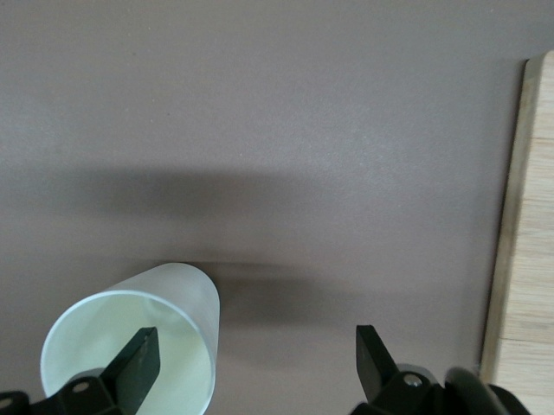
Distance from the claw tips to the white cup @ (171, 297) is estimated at 4.5 cm.
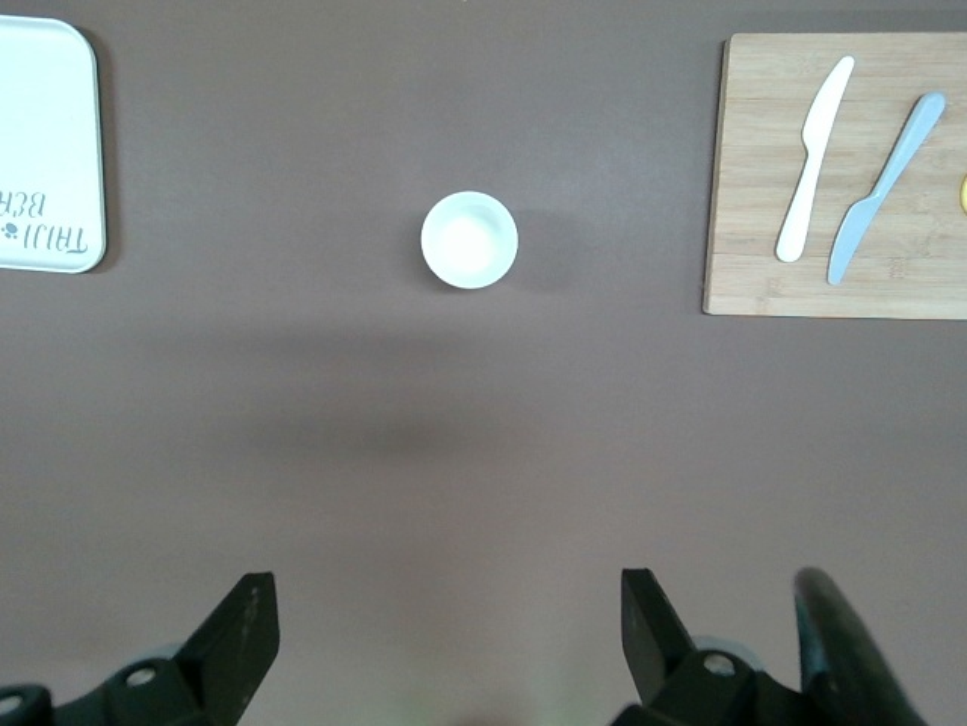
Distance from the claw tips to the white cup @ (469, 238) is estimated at 35.1 cm.
